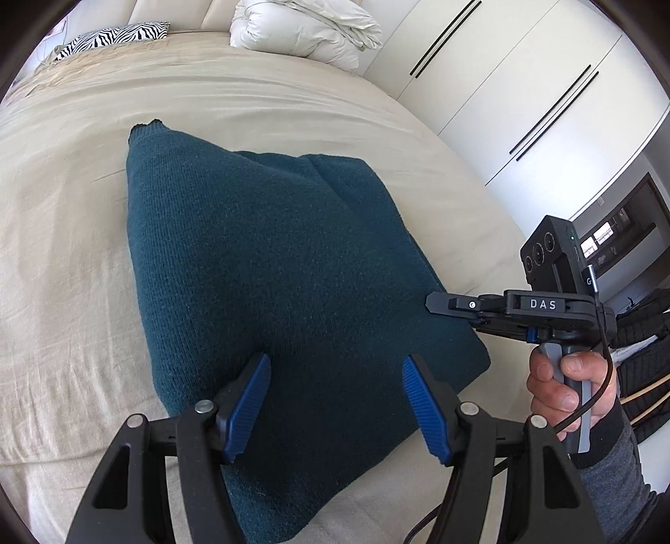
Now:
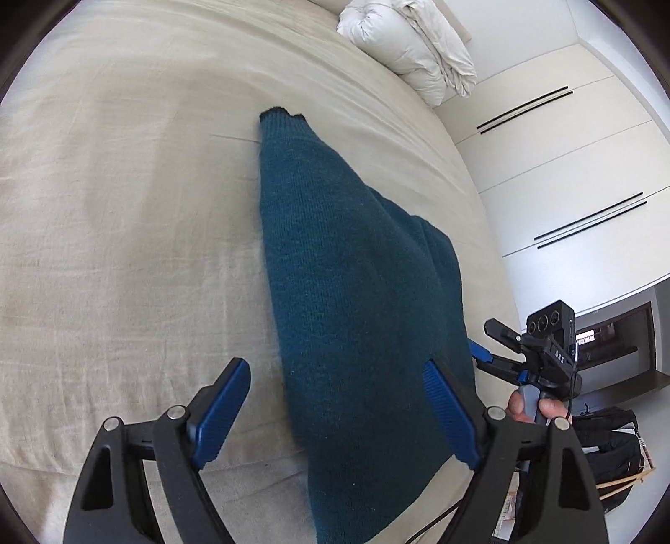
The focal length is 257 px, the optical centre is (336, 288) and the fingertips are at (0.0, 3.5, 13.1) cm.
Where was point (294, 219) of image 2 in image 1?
[148, 209]
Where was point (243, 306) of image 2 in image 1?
[121, 295]
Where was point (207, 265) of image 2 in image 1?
[93, 274]
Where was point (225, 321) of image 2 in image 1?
[108, 311]
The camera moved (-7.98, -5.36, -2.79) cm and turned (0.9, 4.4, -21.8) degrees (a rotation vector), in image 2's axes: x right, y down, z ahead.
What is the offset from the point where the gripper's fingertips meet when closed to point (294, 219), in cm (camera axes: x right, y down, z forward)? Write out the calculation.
Same point in image 1: (148, 209)
Lens distortion: too large to triangulate
Depth by eye ≈ 14.7 cm
Right of the camera ≈ -2.5 cm
Down from the camera ≈ -4.1 cm
From the fingertips = (right, down, depth) - fingertips = (-2.5, -4.1, 14.7) - (0.0, 3.5, 13.1) = (-2.5, -7.6, 1.6) cm
If I closed now, would that point be between the fingertips? no
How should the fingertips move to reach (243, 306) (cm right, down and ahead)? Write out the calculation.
Same point in image 1: (121, 295)
Lens distortion: too large to triangulate
Depth by eye ≈ 13.1 cm
Right of the camera ≈ -5.0 cm
Down from the camera ≈ 1.0 cm
From the fingertips = (right, down, depth) - fingertips = (-5.0, 1.0, 13.1) - (0.0, 3.5, 13.1) = (-5.0, -2.5, 0.0) cm
If I closed now, would that point be between the fingertips? no
